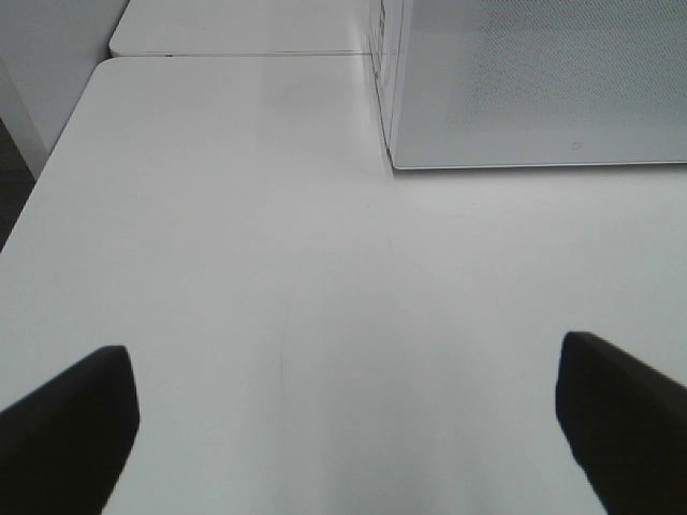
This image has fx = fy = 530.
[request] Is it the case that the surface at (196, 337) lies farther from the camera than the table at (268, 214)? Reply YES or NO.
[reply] NO
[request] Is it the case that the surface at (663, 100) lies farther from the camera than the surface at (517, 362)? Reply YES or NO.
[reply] YES
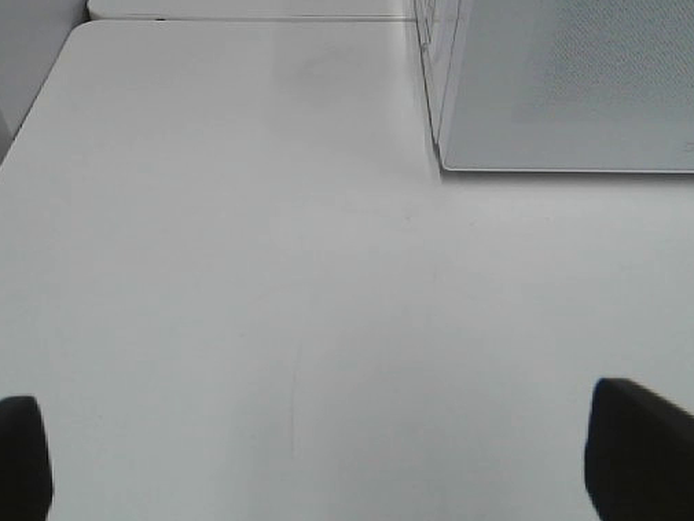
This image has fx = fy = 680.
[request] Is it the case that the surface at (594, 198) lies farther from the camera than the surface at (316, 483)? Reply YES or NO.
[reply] YES
